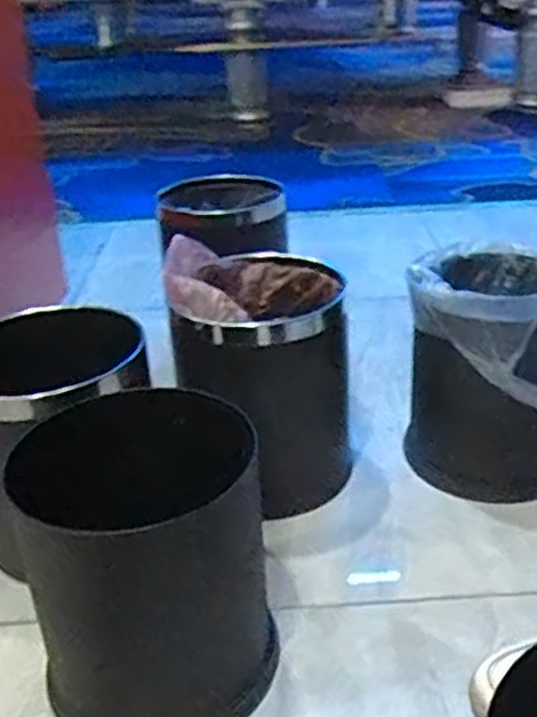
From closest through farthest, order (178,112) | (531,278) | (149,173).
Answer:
1. (531,278)
2. (149,173)
3. (178,112)

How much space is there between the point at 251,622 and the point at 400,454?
0.39 metres

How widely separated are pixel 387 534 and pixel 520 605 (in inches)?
6.69

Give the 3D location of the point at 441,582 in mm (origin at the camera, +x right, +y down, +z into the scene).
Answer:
(193, 249, 864)

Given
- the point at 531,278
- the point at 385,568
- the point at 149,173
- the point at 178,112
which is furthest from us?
the point at 178,112

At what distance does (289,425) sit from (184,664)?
10.84 inches

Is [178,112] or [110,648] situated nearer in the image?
[110,648]

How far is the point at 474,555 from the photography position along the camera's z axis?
0.90 meters

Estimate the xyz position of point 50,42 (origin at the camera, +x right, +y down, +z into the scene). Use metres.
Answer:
(-0.697, -1.012, 2.499)

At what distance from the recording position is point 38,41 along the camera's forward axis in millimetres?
2450

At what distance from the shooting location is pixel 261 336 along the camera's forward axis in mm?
877

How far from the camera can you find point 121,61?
2630 millimetres

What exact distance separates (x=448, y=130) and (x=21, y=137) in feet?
6.09

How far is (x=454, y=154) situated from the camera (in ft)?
8.38

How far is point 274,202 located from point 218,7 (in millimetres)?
1731

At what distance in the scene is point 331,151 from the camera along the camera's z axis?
8.574 ft

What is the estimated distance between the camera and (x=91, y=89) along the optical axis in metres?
2.52

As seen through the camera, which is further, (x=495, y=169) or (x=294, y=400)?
(x=495, y=169)

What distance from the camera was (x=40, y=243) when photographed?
1.52 m

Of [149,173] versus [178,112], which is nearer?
[149,173]

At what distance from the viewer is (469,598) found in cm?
84.4

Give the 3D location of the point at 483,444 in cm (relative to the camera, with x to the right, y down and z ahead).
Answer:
(28.4, 11.3, 101.8)

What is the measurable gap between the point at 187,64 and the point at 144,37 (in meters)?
0.18
